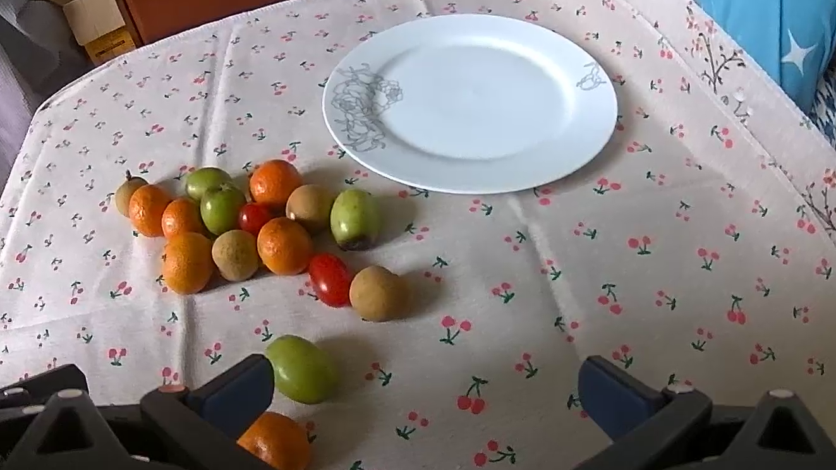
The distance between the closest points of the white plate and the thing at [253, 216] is 6.3 cm.
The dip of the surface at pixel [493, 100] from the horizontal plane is 2°.
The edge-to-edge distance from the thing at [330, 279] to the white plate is 6.2 cm.
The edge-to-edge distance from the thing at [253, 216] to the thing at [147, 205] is 5.9 cm.
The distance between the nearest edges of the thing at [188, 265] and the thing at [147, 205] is 3.4 cm.
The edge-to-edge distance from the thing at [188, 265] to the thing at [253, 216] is 1.9 cm.
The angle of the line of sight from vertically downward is 36°.
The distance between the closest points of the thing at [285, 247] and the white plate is 6.0 cm.
